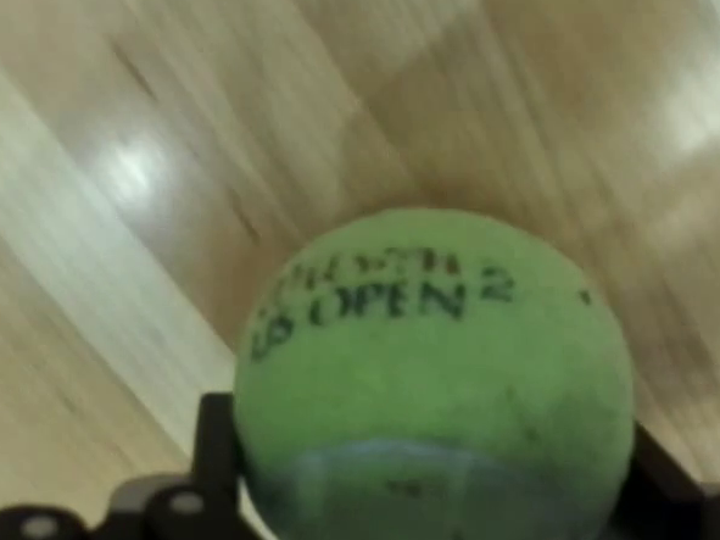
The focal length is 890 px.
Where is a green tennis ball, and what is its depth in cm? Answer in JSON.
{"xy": [435, 379], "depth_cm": 11.7}
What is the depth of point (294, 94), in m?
0.17
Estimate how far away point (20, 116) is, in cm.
18.1
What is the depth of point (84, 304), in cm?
19.9
